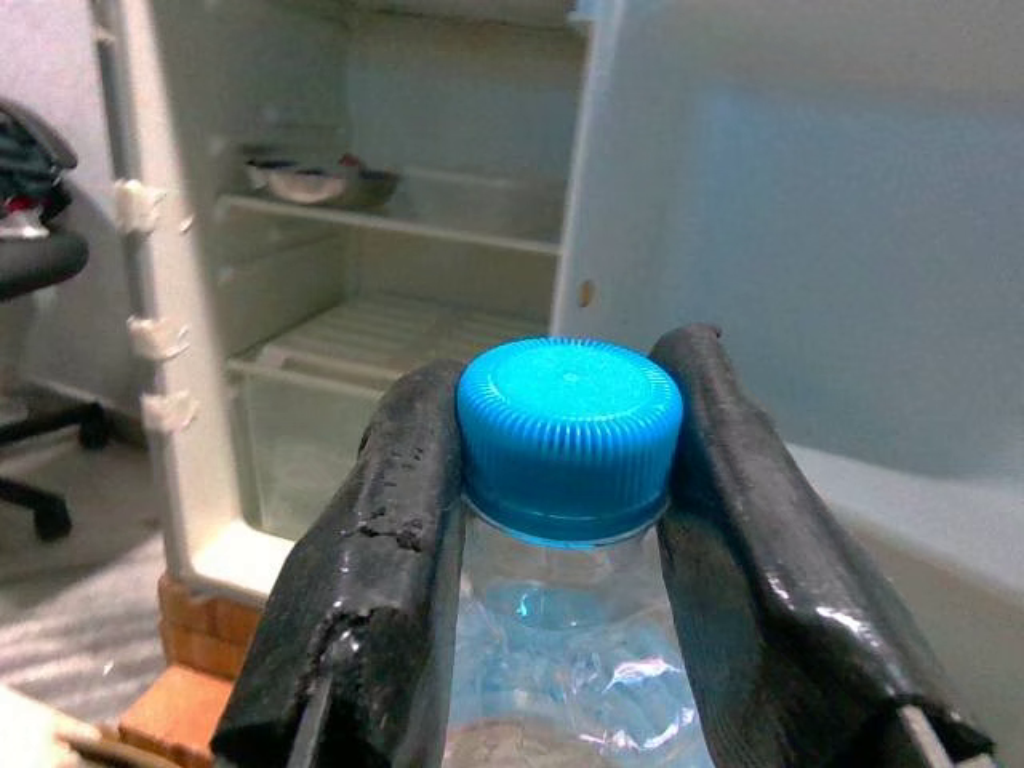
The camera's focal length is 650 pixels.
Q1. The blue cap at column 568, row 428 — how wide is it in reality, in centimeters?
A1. 2.6 cm

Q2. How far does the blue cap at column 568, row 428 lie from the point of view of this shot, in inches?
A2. 2.9 in

